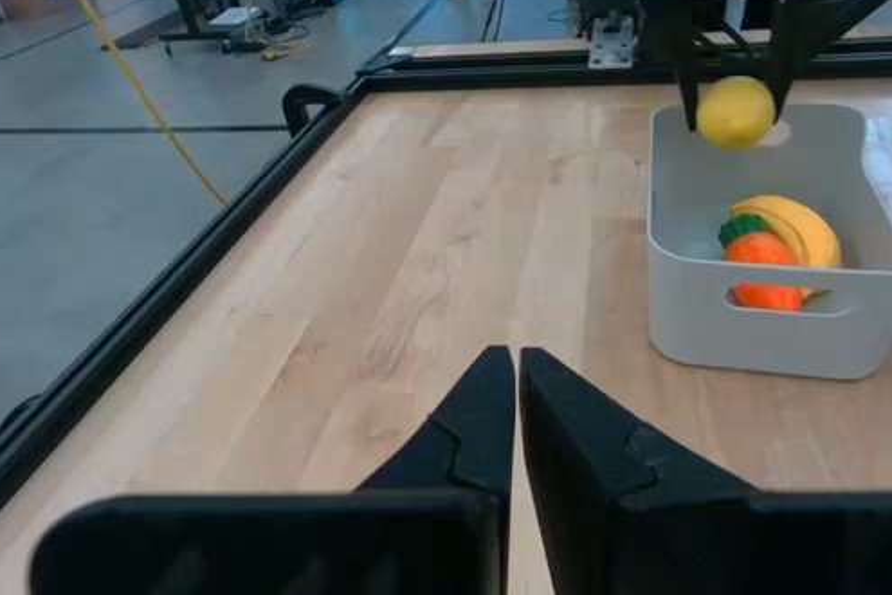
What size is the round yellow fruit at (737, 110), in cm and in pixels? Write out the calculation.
Physical span ≈ 4.4 cm
Edges: (737, 76), (737, 146)
Apparent span = 146 − 76 = 70 px
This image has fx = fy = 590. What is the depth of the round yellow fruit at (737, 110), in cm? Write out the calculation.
Depth = focal length × physical span ÷ apparent span = 590 × 4.4 ÷ 70 = 37.1 cm
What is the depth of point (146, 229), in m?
2.45
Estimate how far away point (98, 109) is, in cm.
377.6
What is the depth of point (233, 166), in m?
2.84
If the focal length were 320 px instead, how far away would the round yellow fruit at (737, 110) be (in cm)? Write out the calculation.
Depth = focal length × physical span ÷ apparent span = 320 × 4.4 ÷ 70 = 20.1 cm
